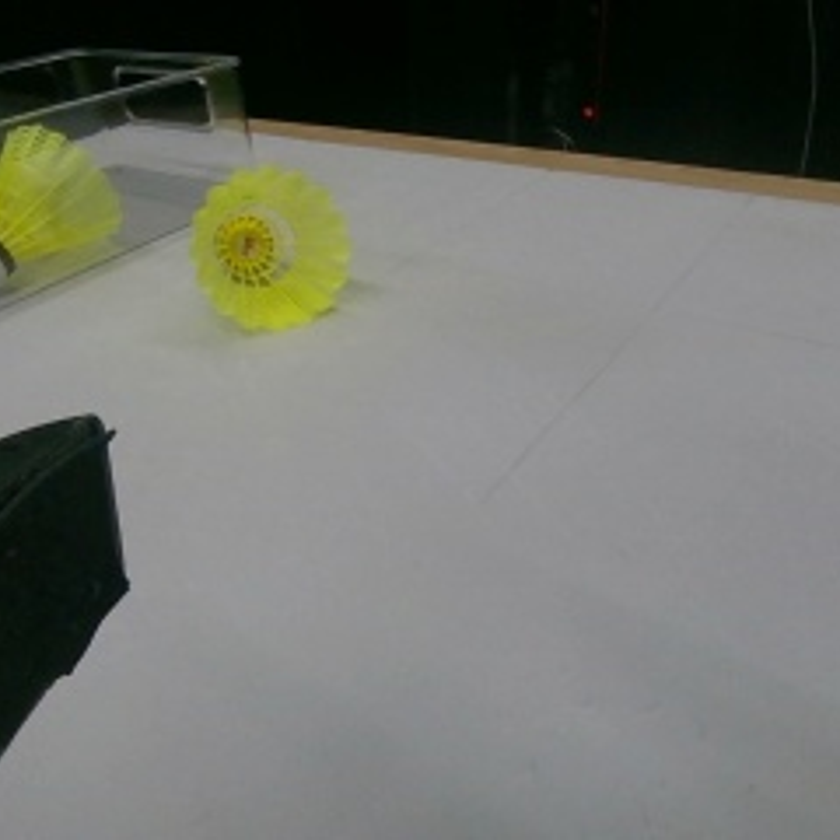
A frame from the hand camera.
Operator: open gripper how much for the yellow plastic shuttlecock at (271, 232)?
Robot: 6.1 centimetres.
Operator: camera to the yellow plastic shuttlecock at (271, 232) distance pls
Robot: 31.4 centimetres.
